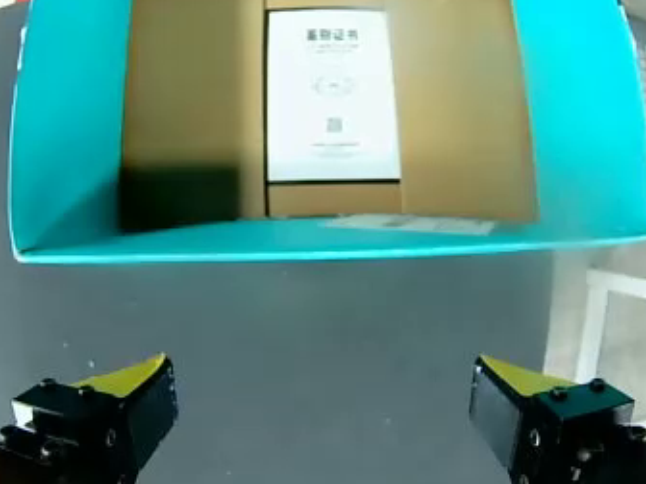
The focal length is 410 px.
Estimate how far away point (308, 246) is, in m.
0.20
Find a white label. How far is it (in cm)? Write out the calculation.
Pixel: (331, 95)
Edges: (266, 96), (393, 96)
Span in pixels = 393 - 266 = 127 px
Physical span ≈ 11.2 cm
Depth = focal length * physical span / span in pixels = 410 * 11.2 / 127 = 36.2 cm
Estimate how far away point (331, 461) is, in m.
0.35
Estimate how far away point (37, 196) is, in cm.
21.5
